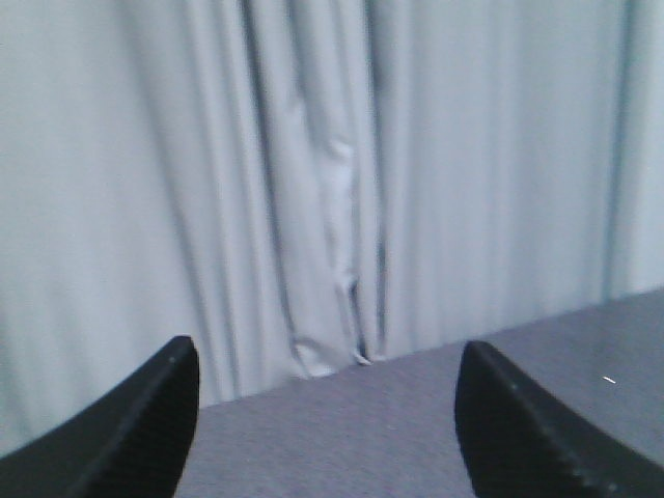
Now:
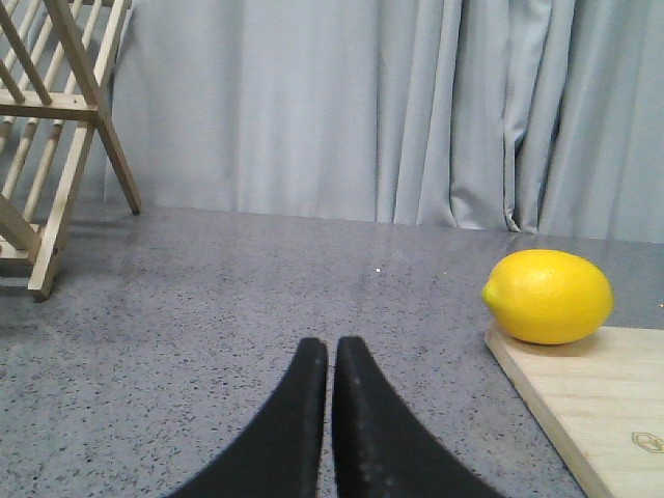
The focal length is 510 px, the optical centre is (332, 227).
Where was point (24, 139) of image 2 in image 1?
out of view
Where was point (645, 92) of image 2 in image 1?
[448, 199]
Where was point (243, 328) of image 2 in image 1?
out of view
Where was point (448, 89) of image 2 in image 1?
[272, 251]
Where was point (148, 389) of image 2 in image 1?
out of view
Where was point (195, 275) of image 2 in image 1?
out of view
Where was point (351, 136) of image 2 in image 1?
[169, 324]
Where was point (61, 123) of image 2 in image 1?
out of view
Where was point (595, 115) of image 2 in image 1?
[412, 237]
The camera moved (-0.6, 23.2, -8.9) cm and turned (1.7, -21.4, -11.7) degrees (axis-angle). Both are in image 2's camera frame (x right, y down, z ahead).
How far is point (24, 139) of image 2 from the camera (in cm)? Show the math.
Same point in image 1: out of view, so can't triangulate
Estimated depth ≈ 47.9 cm
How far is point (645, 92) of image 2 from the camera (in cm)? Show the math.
Same point in image 1: (448, 199)
Lens distortion: small
Without the rotation = (448, 199) rotated by (-1.7, 21.4, 11.7) degrees = (680, 261)
Shift in y = 261 − 92 = 169 px
Pixels from centre = 261 − 227 = 34 px
Depth = (focal length × move down − pixels from centre × move ahead) ÷ shift = (510 × 23.2 − 34 × (-8.9)) ÷ 169 = (11832 − (-302.6)) ÷ 169 = 12134.6 ÷ 169 = 71.8 cm
